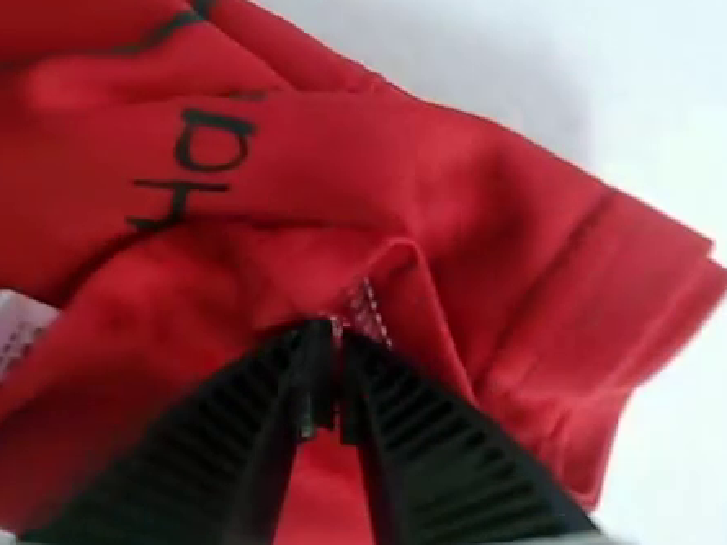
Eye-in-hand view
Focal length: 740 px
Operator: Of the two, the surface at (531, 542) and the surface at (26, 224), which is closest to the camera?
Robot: surface at (531, 542)
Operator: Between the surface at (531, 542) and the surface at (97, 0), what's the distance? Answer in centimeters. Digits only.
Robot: 12.2
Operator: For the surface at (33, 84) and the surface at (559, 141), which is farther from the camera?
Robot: surface at (559, 141)
